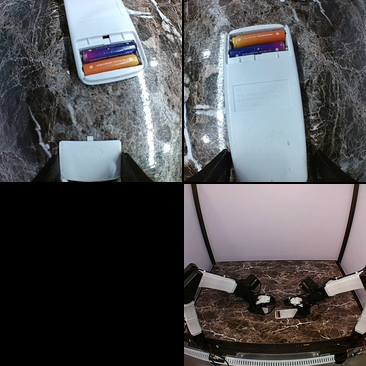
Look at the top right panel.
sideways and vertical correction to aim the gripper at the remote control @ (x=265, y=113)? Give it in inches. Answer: left by 0.2 inches, then up by 1.5 inches
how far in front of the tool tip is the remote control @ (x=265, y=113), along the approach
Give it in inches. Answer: 0.3 inches
